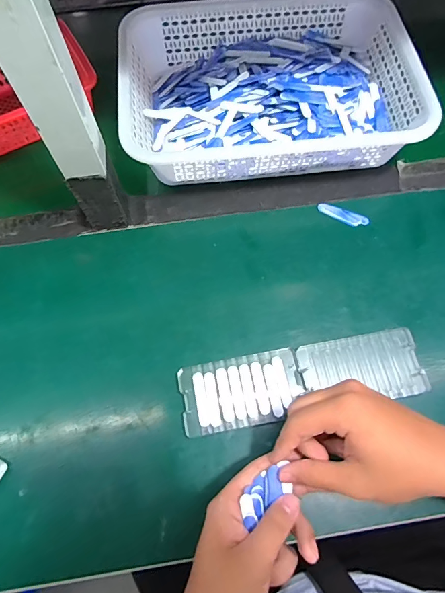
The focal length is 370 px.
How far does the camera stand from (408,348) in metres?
0.39

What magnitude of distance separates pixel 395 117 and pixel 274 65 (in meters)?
0.17

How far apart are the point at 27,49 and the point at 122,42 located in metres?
0.27

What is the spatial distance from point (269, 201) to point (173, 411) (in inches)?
10.73

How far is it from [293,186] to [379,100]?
0.17 meters

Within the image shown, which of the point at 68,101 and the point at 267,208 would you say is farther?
the point at 267,208

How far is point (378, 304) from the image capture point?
41.7 cm

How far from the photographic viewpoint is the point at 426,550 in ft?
1.35

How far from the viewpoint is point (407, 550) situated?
16.29 inches

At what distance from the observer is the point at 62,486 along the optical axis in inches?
13.96

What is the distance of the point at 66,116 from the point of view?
1.003ft

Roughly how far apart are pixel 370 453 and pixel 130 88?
0.46 metres

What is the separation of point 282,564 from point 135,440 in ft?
0.55

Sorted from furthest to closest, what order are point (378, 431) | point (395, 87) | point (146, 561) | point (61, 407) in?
point (395, 87)
point (61, 407)
point (146, 561)
point (378, 431)

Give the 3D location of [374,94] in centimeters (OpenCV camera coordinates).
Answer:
(20.5, -27.1, 50.3)

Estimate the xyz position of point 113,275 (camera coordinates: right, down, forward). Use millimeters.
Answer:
(-125, -24, 429)

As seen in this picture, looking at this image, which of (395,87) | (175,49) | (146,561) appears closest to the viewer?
(146,561)

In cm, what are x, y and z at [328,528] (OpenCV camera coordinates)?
(9.6, 21.1, 34.1)

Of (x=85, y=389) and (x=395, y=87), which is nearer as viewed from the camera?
(x=85, y=389)

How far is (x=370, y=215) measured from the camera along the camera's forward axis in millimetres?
458

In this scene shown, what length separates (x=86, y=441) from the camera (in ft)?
1.22

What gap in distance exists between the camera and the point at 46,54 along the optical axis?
259 mm

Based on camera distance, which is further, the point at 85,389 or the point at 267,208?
the point at 267,208
